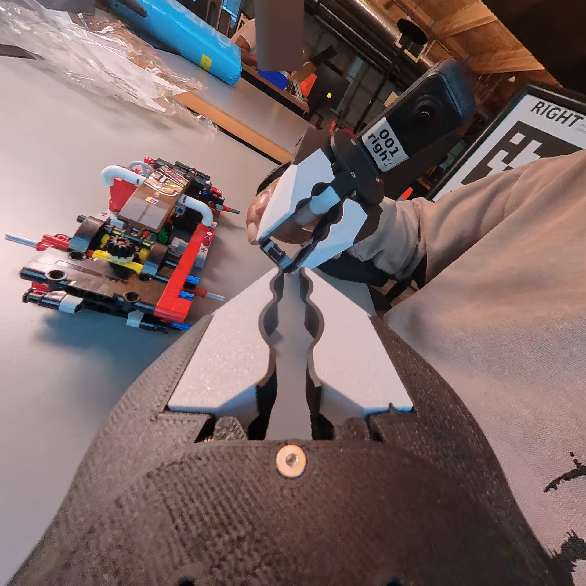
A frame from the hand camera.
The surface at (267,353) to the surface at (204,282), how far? About 0.166 metres
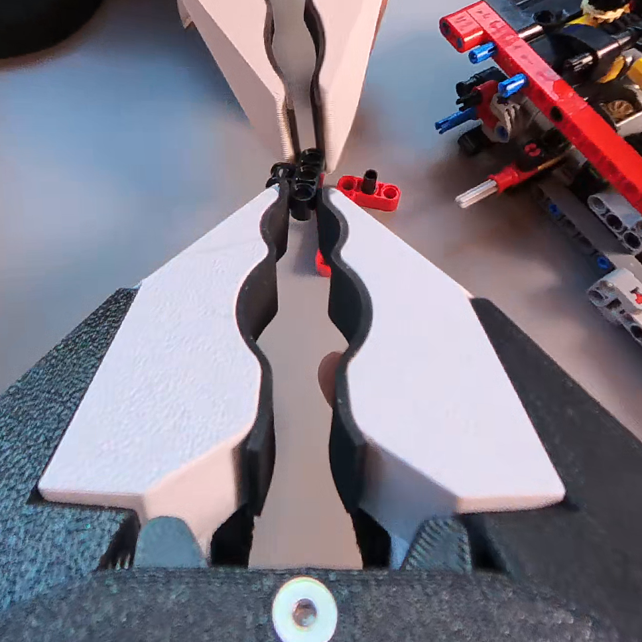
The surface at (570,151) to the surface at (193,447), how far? About 0.168 metres
